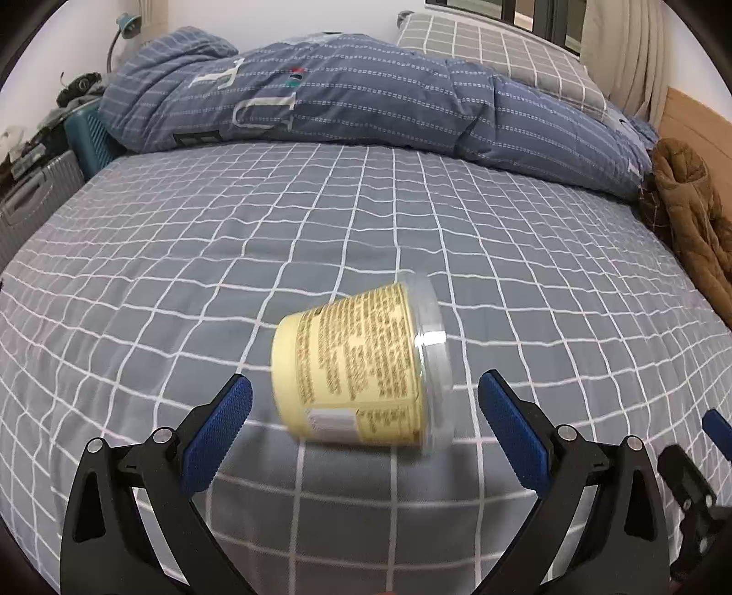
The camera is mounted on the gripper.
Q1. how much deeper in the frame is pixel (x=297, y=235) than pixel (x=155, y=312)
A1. about 0.086 metres

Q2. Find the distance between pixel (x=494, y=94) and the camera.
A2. about 0.398 metres

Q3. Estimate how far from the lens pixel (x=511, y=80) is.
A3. about 0.402 metres

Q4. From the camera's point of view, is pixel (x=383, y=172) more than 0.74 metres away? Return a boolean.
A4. false

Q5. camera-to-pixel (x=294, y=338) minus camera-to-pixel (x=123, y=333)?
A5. about -0.055 metres

